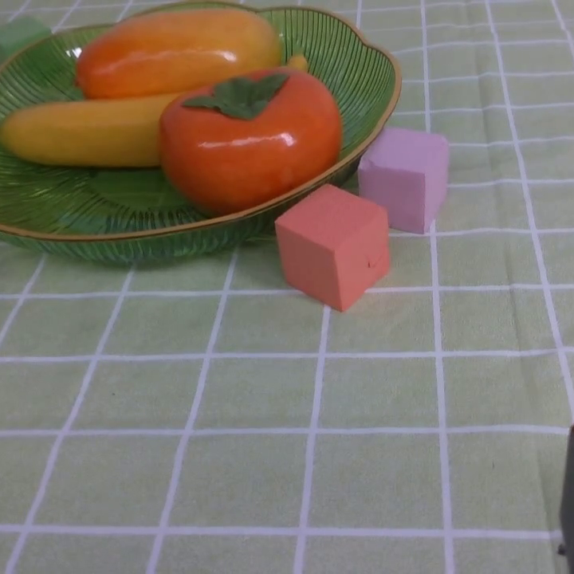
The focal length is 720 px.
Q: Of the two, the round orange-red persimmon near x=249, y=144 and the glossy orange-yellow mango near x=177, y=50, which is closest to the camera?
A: round orange-red persimmon
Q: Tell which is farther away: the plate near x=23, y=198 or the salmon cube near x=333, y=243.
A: plate
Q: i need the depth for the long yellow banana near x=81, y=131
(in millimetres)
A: 375
